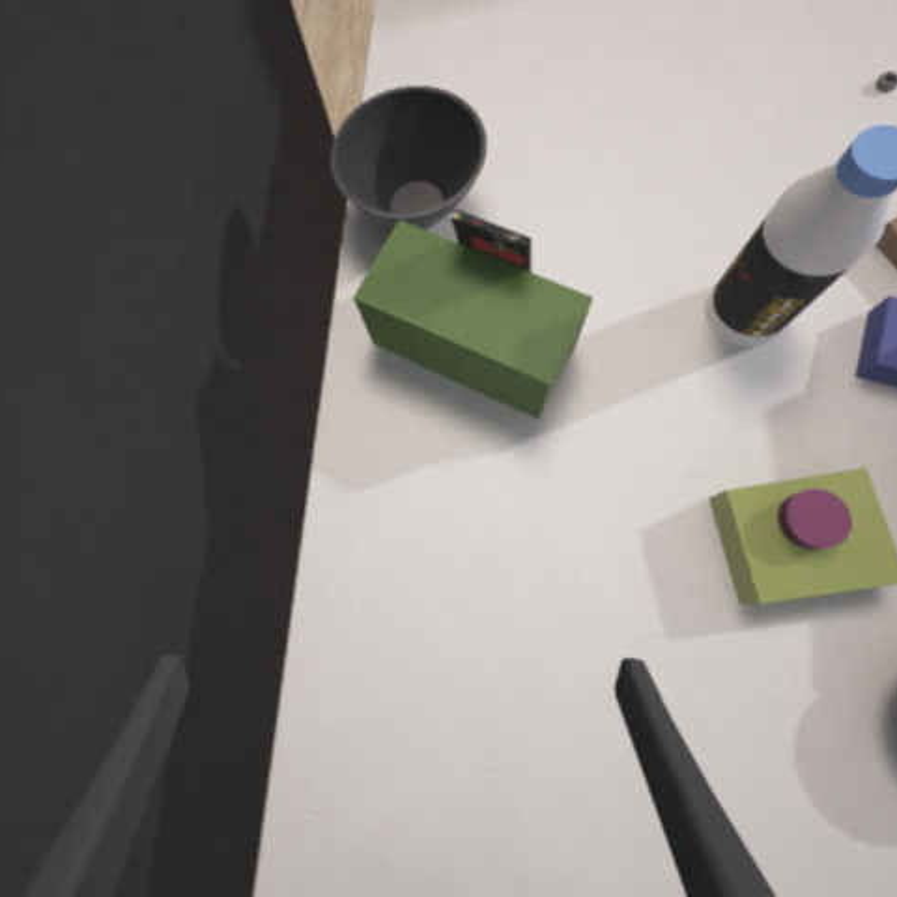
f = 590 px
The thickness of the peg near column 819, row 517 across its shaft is 34 mm.
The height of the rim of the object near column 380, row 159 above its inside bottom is 58 mm.
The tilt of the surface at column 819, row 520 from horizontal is 0 deg.
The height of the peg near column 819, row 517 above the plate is 12 mm.
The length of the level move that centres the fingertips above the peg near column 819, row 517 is 218 mm.
